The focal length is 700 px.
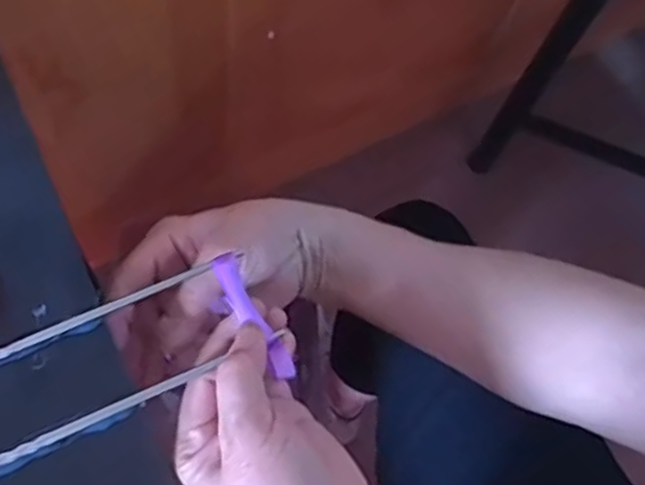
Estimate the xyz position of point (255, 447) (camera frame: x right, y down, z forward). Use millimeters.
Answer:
(-29, 86, 296)

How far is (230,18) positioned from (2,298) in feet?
1.57

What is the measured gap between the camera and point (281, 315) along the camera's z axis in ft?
1.20

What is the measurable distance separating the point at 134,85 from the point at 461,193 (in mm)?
924

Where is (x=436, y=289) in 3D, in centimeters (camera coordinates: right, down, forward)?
(6.0, 2.5, 39.9)

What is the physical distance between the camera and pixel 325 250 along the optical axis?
0.42 m

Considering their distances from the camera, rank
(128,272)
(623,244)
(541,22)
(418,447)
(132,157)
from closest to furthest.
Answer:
(128,272), (418,447), (132,157), (541,22), (623,244)

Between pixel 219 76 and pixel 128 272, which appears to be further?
pixel 219 76

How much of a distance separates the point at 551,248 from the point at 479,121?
299mm

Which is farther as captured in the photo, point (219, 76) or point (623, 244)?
point (623, 244)

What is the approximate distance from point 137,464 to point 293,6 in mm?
580

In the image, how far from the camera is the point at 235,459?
302mm

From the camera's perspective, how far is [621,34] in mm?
1457

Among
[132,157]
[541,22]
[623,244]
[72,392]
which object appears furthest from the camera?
[623,244]

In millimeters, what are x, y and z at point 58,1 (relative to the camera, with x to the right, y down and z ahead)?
(-230, -210, 576)

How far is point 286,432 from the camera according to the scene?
30.9 cm

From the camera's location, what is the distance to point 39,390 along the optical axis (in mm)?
329

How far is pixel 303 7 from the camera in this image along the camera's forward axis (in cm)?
78.7

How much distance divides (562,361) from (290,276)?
0.15 metres

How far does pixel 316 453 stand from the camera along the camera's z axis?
0.32 meters

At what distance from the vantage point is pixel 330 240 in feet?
1.38

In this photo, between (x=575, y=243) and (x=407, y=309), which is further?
(x=575, y=243)
